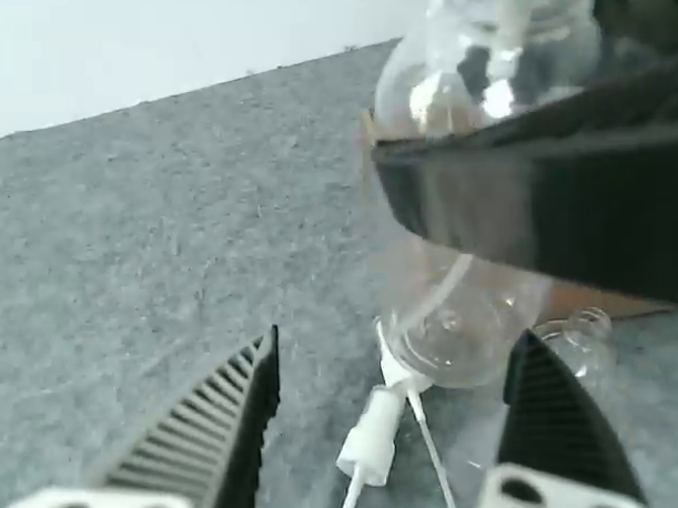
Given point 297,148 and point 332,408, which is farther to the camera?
point 297,148

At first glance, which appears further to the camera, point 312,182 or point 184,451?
point 312,182

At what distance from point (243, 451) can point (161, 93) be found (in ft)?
1.541

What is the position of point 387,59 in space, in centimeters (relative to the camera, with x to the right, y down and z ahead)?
(5.0, -19.9, 51.5)

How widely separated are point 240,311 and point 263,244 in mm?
58

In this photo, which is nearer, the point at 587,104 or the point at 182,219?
the point at 587,104

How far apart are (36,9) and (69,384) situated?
314mm

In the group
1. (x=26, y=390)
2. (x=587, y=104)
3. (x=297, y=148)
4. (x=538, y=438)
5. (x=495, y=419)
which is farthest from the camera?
(x=297, y=148)

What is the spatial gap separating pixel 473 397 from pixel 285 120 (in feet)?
0.978

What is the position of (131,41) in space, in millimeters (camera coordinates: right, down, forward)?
(-187, -191, 453)

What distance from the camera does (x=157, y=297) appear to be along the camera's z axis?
33.3 centimetres

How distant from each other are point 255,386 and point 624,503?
67mm

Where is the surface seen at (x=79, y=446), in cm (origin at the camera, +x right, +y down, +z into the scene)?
(-14.1, 10.4, 26.9)

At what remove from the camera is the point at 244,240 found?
1.189 feet

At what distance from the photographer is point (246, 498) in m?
0.094

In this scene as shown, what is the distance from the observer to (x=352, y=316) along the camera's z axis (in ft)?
1.029

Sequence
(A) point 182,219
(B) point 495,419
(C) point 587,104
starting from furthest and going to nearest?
(A) point 182,219 → (B) point 495,419 → (C) point 587,104

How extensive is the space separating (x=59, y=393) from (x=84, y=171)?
210 mm

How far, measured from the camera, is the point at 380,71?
501 millimetres

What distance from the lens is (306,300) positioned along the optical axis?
1.063 feet

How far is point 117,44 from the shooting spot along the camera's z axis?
1.478ft

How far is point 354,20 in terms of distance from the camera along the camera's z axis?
0.514m

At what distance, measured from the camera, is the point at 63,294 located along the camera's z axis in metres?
0.339
